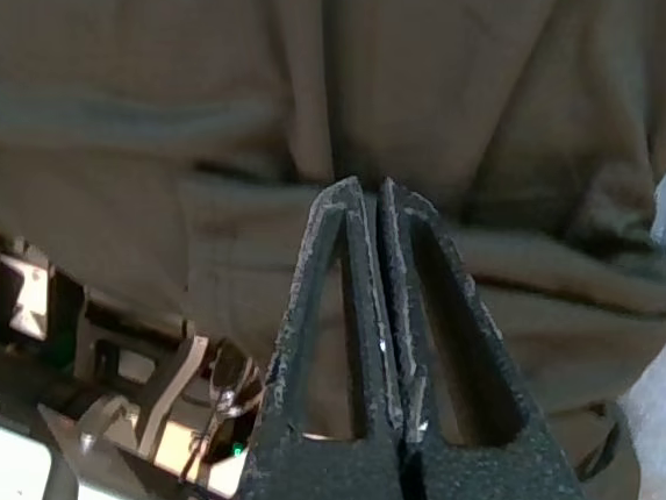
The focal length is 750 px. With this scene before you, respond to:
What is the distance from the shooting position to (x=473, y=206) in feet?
0.77

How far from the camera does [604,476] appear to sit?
0.864ft

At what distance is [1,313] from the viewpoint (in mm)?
858

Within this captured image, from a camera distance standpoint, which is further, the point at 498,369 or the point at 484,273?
the point at 484,273

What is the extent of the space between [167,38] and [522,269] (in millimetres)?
131

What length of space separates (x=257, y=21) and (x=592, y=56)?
9.6 centimetres

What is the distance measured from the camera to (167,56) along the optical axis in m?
0.24

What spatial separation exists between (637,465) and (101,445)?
311 mm

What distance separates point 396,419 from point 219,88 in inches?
6.90

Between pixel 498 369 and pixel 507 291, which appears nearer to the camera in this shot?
pixel 498 369

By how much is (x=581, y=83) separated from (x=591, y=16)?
1.9cm

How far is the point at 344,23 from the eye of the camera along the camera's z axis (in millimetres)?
217

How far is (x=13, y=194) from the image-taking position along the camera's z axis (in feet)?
0.95

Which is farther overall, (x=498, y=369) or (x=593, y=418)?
(x=593, y=418)

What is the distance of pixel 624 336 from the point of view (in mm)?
214

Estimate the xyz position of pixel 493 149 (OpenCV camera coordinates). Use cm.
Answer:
(4.8, -3.1, 22.6)

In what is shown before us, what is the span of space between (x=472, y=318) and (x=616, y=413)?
0.602 ft

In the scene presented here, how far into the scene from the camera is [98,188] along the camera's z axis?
275mm

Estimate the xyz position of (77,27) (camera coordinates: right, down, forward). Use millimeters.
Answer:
(-85, -74, 243)

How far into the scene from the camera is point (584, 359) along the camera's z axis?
22.6 cm

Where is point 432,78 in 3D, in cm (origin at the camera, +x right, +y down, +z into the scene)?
(2.9, -5.0, 21.7)
